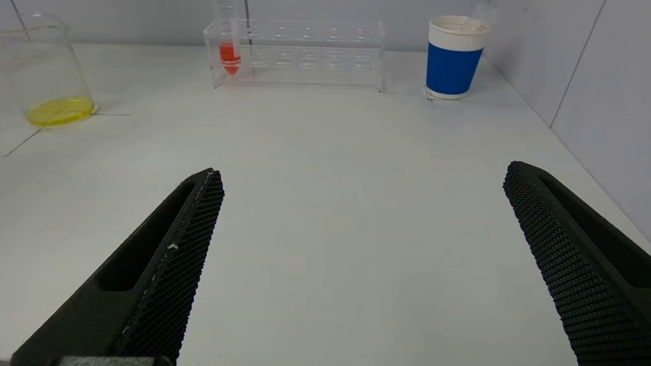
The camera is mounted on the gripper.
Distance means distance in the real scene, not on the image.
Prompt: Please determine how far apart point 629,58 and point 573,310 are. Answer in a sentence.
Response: The estimated distance from point 573,310 to point 629,58 is 35.2 cm.

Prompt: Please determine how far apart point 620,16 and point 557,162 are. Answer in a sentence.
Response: The estimated distance from point 557,162 to point 620,16 is 14.2 cm.

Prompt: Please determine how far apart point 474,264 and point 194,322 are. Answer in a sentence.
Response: The estimated distance from point 194,322 to point 474,264 is 20.0 cm.

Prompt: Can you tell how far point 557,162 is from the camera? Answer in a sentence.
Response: The camera's distance to point 557,162 comes out to 38.8 cm.

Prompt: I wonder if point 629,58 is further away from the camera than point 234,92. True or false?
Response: false

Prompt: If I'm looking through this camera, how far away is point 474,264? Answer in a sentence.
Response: The distance from the camera to point 474,264 is 27.6 cm.

